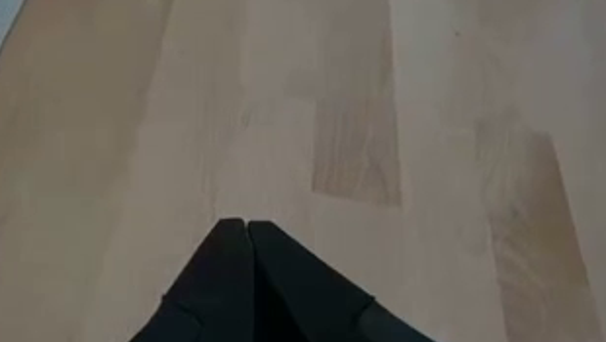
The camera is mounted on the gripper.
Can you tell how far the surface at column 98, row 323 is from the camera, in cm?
23.0 cm
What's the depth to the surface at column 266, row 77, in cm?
33.0 cm
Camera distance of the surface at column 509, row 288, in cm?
29.2 cm
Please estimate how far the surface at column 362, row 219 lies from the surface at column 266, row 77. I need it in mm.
92 mm
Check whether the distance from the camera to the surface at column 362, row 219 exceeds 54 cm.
no
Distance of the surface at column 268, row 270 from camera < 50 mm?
no
